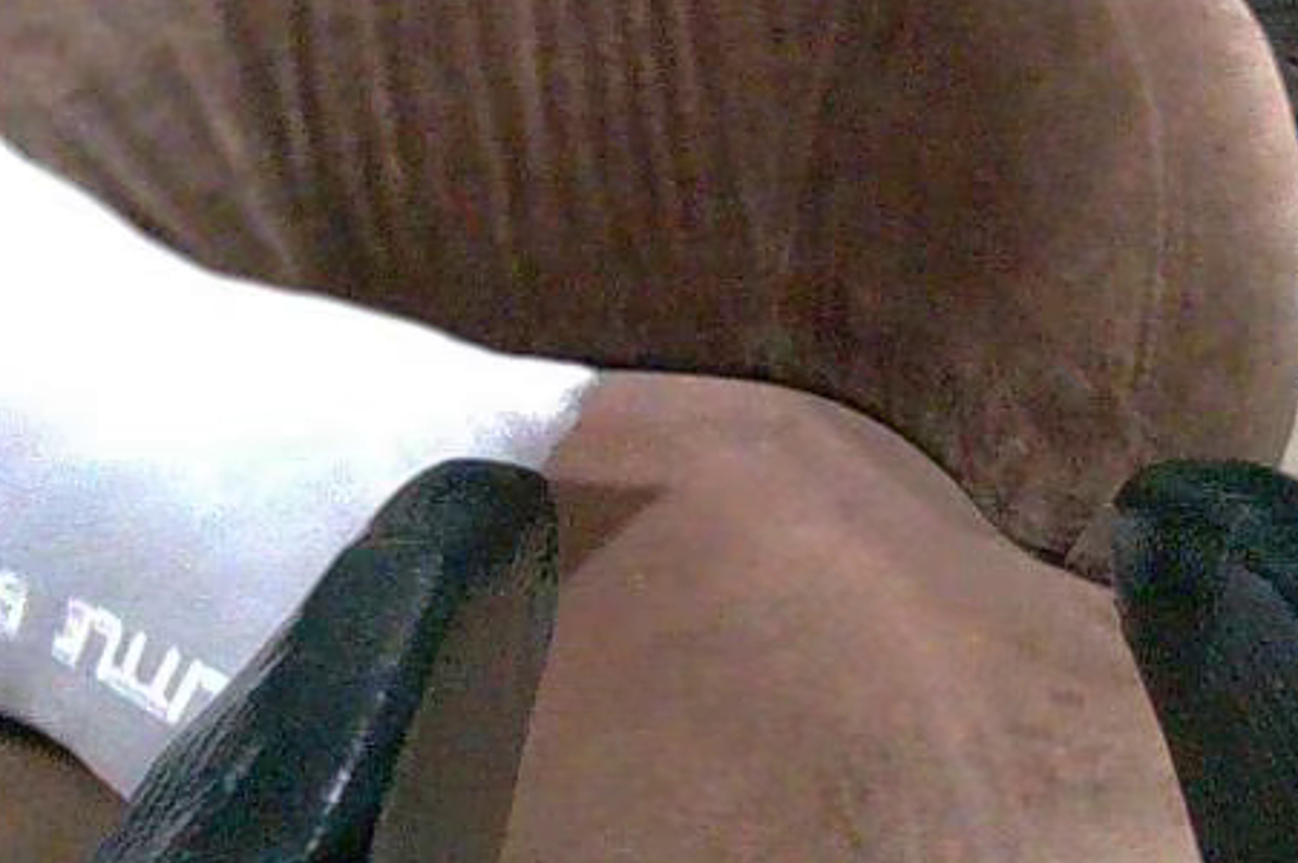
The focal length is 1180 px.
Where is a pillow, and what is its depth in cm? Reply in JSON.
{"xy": [105, 453], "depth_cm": 45.2}
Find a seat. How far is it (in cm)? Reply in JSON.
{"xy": [804, 107], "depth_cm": 70.0}
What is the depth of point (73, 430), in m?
0.455
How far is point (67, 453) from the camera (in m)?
0.452
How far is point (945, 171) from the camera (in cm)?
62.6
